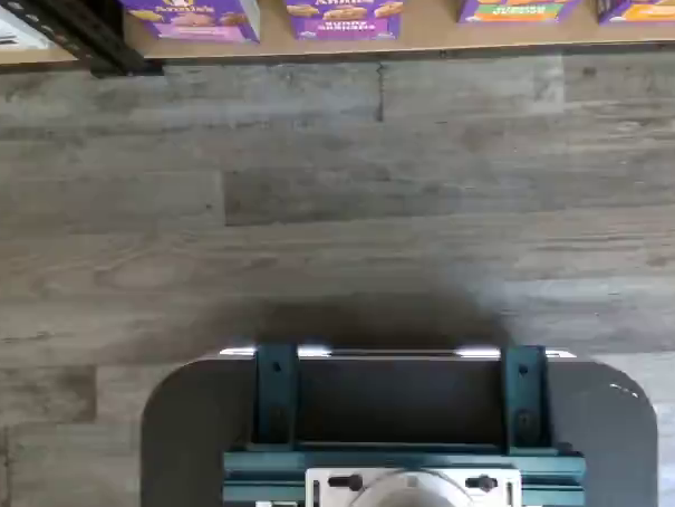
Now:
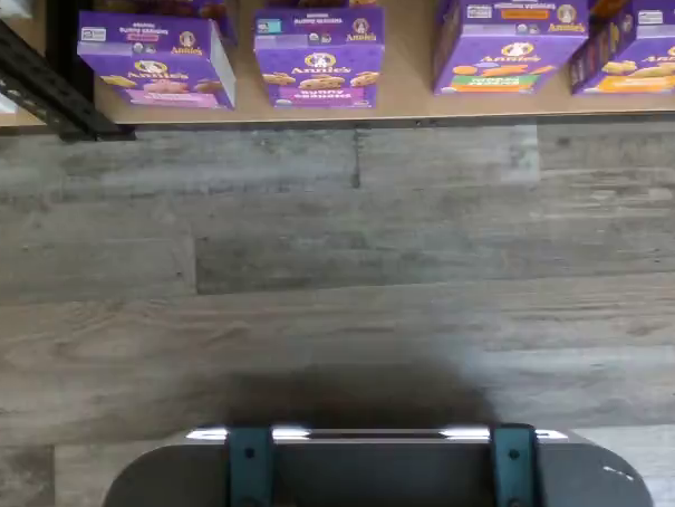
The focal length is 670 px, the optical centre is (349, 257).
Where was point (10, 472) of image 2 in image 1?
[55, 391]
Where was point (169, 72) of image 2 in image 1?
[195, 5]
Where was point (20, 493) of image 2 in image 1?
[65, 409]
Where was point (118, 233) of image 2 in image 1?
[150, 167]
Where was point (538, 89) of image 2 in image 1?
[563, 18]
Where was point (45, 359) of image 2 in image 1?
[85, 286]
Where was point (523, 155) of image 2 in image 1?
[548, 86]
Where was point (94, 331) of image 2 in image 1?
[130, 260]
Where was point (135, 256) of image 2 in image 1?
[167, 189]
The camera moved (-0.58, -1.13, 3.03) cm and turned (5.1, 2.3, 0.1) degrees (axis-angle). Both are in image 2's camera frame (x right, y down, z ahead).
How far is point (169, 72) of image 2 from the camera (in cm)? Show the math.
Match in image 1: (195, 5)
Lens distortion: small
With the camera's turn undone = (195, 5) rotated by (-5.1, -2.3, -0.1) degrees = (171, 69)
Shift in y = 69 - 72 = -3 px, too small to triangulate
Depth by eye: about 74.9 cm
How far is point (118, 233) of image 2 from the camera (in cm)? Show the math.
Match in image 1: (150, 167)
Lens distortion: small
With the camera's turn undone = (150, 167) rotated by (-5.1, -2.3, -0.1) degrees = (122, 227)
Shift in y = 227 - 233 = -6 px, too small to triangulate
Depth by eye: about 96.1 cm
